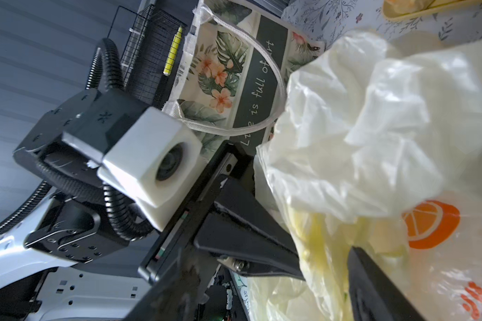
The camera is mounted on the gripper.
What's the approach distance from the fingertips to the cream canvas tote at pixel (x=238, y=82)? -> around 341 mm
Give me the side offset to the cream canvas tote at pixel (x=238, y=82), measured from the fingertips. -> left 60 mm
Would the gripper have to move left or right to meet the bag at pixel (x=405, y=125)? -> right
Check the wrist cam and decide if the hand goes up or down to aim at the bag at pixel (x=405, y=125). -> up
